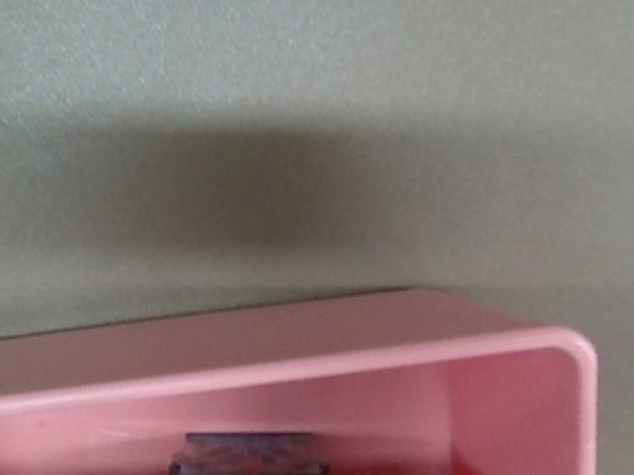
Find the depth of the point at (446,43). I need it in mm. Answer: It's 190 mm away.
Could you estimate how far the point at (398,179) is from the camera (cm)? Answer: About 19.3 cm.
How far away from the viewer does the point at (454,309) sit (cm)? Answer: 16.5 cm from the camera.
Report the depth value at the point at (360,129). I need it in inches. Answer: About 7.5 in from the camera.
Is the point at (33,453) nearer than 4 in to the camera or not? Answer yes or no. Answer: no
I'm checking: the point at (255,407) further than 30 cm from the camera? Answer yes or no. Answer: no
